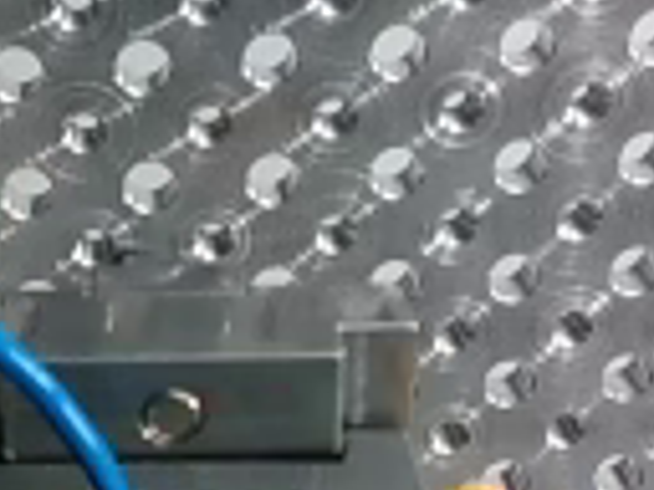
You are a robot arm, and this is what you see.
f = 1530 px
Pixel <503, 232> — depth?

Around 26 cm

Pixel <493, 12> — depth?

Around 25 cm

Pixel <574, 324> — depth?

Around 27 cm

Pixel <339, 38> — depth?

Around 25 cm

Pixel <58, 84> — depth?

Around 24 cm

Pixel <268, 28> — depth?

Around 24 cm

